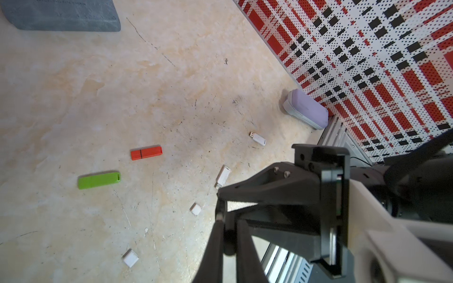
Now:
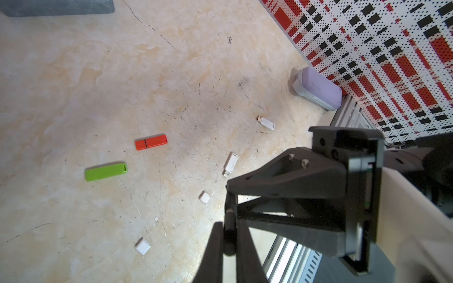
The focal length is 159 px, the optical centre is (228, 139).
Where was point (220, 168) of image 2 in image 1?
[213, 181]
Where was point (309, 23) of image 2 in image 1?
[298, 50]
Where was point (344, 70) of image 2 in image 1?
[330, 93]
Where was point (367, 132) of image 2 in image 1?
[336, 149]
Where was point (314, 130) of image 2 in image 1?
[296, 147]
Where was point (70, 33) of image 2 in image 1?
[76, 47]
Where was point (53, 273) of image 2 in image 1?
out of view
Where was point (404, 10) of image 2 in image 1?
[378, 46]
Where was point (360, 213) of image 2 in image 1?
[333, 219]
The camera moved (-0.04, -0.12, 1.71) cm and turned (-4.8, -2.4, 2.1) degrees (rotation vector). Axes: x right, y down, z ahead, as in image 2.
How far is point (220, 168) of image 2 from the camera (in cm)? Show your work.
In image 1: (213, 181)
Lens distortion: small
Without the rotation = (213, 181) rotated by (4.8, 2.4, -2.1) degrees = (221, 167)
Shift in x = 221 - 220 = 1 px, too small to triangulate
Depth ~ 36.2 cm
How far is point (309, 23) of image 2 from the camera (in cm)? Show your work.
In image 1: (298, 50)
Lens distortion: small, but non-square pixels can throw off triangulation
Depth ~ 54.6 cm
